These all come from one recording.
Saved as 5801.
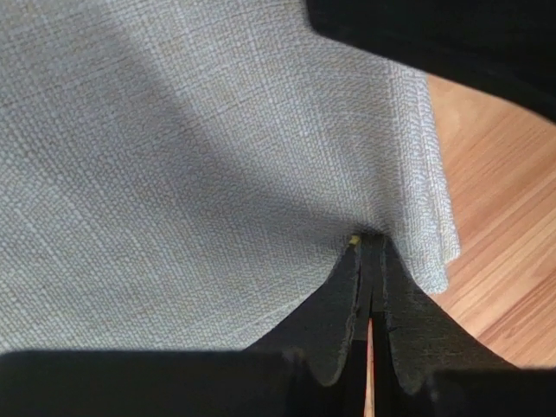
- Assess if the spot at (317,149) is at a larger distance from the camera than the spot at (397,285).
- yep
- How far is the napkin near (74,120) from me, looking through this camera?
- 4.3 inches
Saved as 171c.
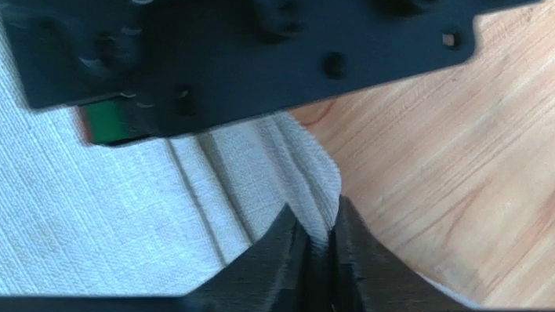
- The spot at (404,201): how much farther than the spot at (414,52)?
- 4.4 inches
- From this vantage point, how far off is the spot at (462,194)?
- 7.4 inches
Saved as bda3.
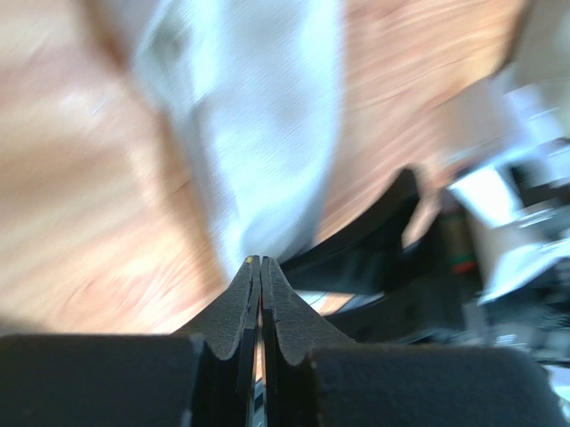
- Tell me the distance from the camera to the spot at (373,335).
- 6.7 inches
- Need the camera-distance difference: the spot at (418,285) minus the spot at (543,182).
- 1.3 inches
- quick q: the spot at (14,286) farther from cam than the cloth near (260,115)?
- nope
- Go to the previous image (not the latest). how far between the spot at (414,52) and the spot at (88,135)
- 1.8 inches
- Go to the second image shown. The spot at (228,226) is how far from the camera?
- 6.7 inches
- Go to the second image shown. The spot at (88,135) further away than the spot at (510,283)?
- nope
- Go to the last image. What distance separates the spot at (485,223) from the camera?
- 6.1 inches
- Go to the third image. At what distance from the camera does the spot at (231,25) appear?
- 6.8 inches
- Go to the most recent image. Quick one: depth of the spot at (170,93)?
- 6.5 inches
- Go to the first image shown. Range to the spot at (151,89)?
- 4.3 inches
